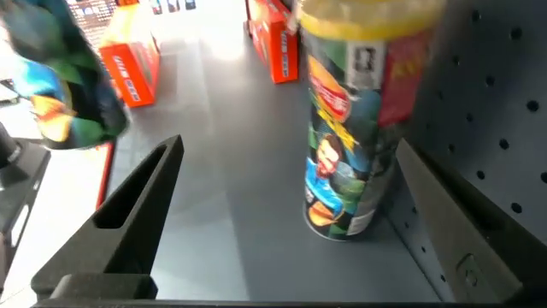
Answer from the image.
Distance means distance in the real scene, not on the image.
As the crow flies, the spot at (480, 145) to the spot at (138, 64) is 41.7 cm.
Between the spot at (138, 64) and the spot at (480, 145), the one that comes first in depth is the spot at (480, 145).
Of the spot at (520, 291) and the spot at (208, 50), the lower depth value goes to the spot at (520, 291).
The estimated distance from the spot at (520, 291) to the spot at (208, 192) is 28.1 cm.
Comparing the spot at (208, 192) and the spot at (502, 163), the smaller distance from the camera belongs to the spot at (502, 163).
